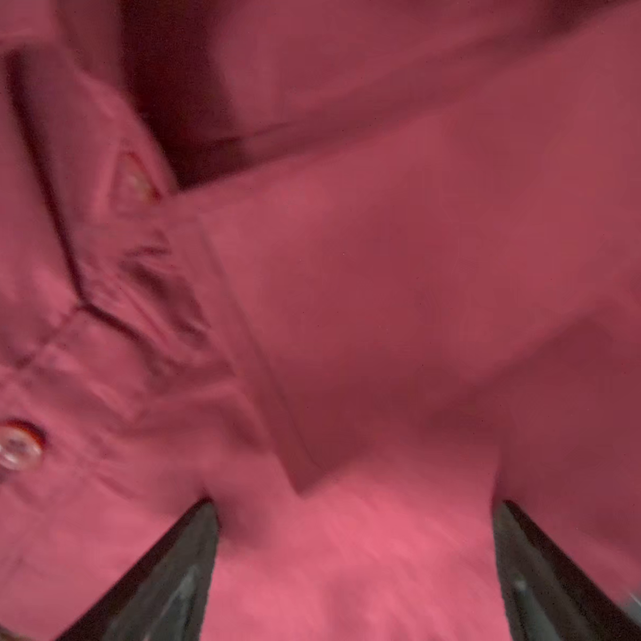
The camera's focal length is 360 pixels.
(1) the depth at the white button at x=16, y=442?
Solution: Approx. 0.087 metres.
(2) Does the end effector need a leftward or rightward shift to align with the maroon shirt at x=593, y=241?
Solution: Right.
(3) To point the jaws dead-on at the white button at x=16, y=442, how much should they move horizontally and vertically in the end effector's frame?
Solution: 0.081 metres to the left, 0.024 metres up.
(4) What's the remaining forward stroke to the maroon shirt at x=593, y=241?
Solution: Approx. 0.009 metres.
